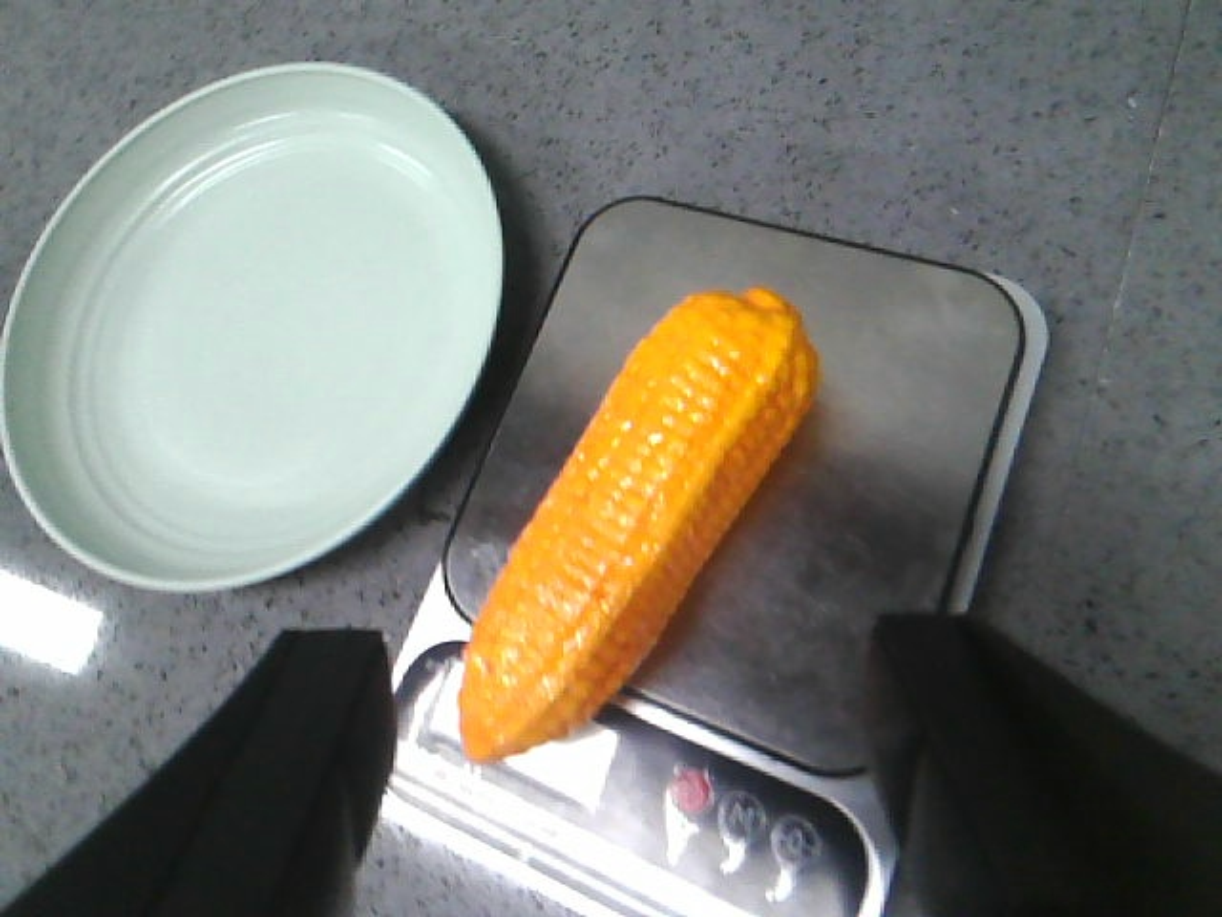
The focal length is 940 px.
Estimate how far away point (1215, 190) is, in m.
0.291
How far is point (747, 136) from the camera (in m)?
0.337
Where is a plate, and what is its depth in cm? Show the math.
Pixel: (252, 319)
Endpoints: (47, 530), (454, 123)
Size in the image = √((454 − 47)² + (530 − 123)²) = 576 px
Physical size ≈ 19.9 cm
Depth = focal length × physical size ÷ size in the image = 940 × 19.9 ÷ 576 = 32.5 cm
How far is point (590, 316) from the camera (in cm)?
28.8
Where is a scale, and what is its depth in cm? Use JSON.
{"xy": [715, 793], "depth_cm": 25.2}
